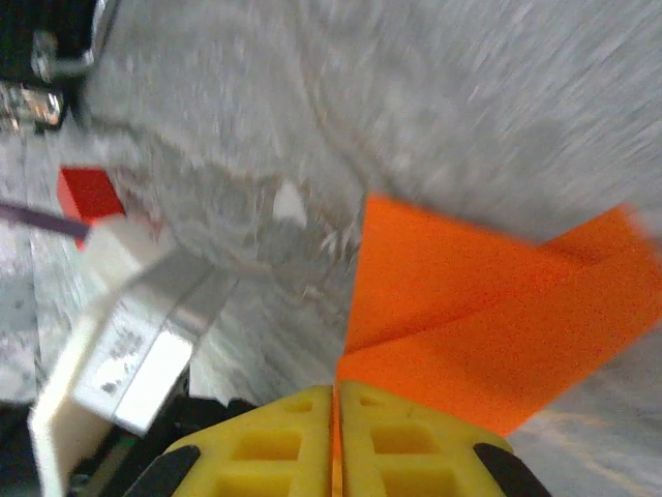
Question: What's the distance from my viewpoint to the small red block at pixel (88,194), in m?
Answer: 0.289 metres

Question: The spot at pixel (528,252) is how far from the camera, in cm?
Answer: 10.2 centimetres

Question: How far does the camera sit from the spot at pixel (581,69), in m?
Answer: 0.093 metres

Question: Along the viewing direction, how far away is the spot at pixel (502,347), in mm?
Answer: 108 millimetres

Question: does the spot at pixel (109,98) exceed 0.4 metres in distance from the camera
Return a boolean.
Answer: False

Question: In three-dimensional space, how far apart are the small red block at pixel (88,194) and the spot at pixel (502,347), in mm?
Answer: 294 millimetres

